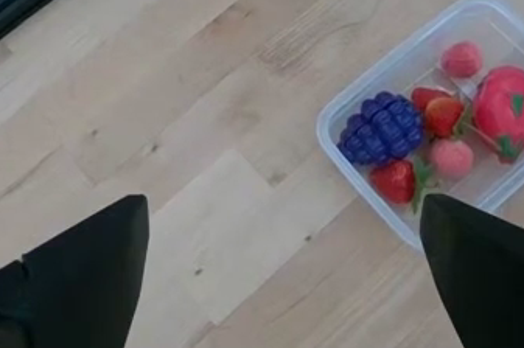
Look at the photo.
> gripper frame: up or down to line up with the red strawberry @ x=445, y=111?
down
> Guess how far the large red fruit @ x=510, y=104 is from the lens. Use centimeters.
34.5
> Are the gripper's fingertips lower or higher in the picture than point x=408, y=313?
higher
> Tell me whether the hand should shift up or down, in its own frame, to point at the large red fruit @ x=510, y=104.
down
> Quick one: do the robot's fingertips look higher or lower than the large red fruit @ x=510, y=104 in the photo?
lower
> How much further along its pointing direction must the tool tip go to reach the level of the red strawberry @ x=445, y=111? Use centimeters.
24.0
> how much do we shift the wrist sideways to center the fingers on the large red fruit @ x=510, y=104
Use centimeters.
right 17.3
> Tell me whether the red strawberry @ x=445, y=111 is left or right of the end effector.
right
